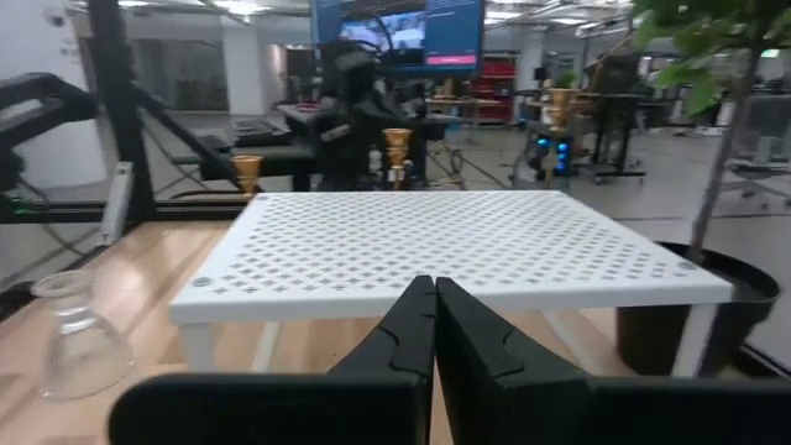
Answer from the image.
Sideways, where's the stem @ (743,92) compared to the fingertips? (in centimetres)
right by 26 centimetres
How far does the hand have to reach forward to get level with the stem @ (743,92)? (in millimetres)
228 millimetres
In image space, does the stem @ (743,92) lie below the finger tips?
no
